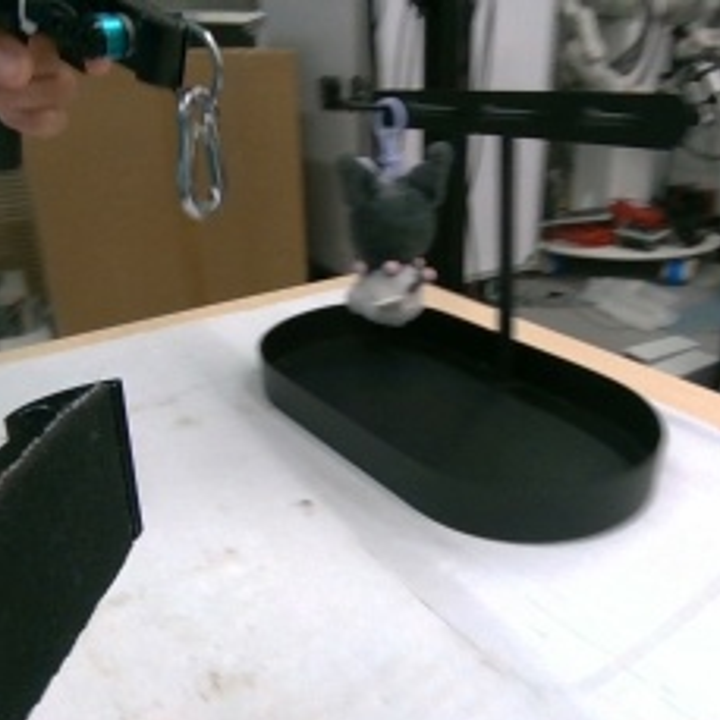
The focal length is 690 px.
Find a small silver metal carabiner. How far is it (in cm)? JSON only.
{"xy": [199, 102], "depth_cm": 27.4}
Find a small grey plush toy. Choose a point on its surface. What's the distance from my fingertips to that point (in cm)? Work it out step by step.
Where the fingertips would meet: pixel (440, 416), depth: about 11.2 cm
Small grey plush toy: pixel (394, 199), depth: about 47.6 cm
Ahead = object depth - fingertip depth = 47.6 - 11.2 = 36.4 cm
Right of the fingertips: about -0.3 cm
Down from the fingertips: about -12.9 cm
Total distance = sqrt(ahead^2 + right^2 + down^2) = sqrt(36.4^2 + (-0.3)^2 + (-12.9)^2) = 38.6 cm
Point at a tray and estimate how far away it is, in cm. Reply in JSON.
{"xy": [510, 441], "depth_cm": 41.2}
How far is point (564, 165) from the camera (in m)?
3.13
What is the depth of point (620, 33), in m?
2.78
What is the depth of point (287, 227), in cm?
219.8
